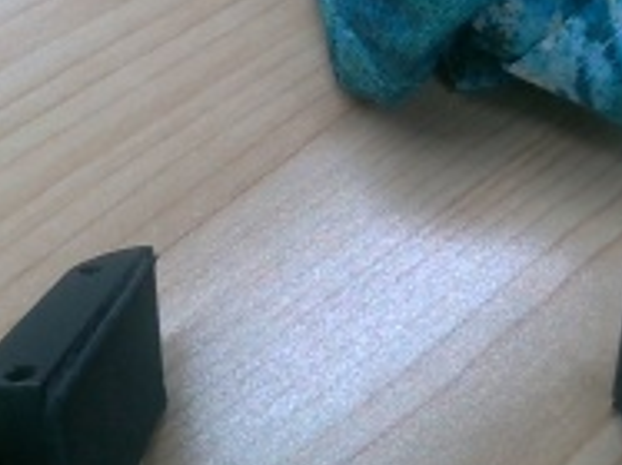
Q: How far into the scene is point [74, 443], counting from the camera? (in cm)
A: 6.6 centimeters
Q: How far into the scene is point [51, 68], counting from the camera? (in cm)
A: 14.1 centimeters
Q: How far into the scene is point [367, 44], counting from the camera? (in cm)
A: 12.2 centimeters
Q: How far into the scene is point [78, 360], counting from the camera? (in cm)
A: 6.9 centimeters
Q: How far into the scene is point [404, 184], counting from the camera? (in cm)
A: 12.5 centimeters
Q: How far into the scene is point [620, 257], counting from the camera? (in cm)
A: 11.6 centimeters
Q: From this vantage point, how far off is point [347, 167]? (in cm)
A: 12.7 centimeters
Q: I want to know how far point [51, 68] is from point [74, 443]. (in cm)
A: 9.4 centimeters
